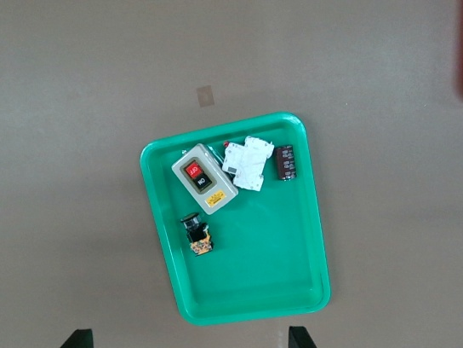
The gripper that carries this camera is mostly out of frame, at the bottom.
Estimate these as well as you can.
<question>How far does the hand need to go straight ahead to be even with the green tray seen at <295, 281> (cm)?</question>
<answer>About 39.7cm.</answer>
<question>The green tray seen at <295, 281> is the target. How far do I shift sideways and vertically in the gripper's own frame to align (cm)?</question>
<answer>15.1cm to the right and 9.8cm down.</answer>
